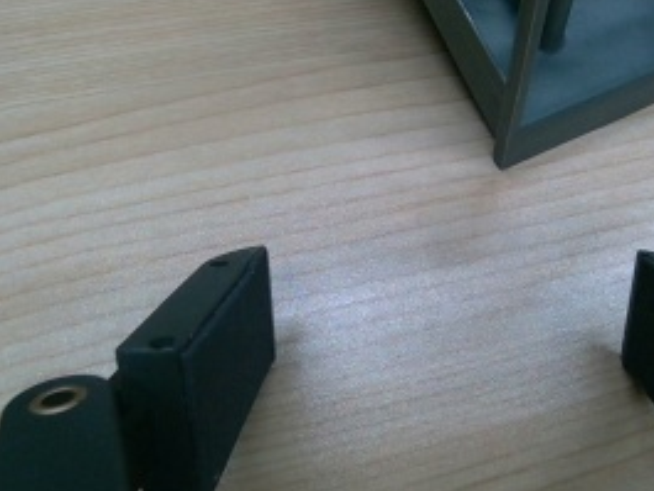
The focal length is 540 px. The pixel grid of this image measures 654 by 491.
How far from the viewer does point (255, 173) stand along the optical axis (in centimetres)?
13.2

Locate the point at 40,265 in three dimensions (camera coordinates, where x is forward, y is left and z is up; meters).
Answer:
(0.126, 0.062, -0.004)

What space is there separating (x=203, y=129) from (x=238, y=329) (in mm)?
77

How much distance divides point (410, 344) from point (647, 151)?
78 mm

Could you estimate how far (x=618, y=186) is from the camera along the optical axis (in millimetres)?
120

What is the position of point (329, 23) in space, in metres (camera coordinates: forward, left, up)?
(0.155, -0.001, 0.064)

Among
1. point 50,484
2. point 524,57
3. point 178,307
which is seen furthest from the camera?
point 524,57

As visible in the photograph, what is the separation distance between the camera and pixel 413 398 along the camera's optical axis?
0.335 feet

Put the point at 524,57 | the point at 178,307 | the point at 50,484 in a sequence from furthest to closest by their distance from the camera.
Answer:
the point at 524,57
the point at 178,307
the point at 50,484

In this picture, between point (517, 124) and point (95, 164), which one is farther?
point (95, 164)

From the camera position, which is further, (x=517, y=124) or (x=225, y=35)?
(x=225, y=35)

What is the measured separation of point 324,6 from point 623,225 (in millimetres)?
104

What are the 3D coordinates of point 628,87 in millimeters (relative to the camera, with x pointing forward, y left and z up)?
(118, -71, 37)

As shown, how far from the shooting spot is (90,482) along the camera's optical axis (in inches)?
2.02

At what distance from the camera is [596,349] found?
0.335 feet

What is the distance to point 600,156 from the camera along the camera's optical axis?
12.5 centimetres

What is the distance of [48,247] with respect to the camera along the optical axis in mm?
128

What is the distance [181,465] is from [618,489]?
0.075 meters

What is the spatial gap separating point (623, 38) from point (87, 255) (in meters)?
0.134

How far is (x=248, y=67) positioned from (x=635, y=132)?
103mm

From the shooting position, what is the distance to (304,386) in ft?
0.348

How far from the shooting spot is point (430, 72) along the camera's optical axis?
143 mm

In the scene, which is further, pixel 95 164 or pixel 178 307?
pixel 95 164
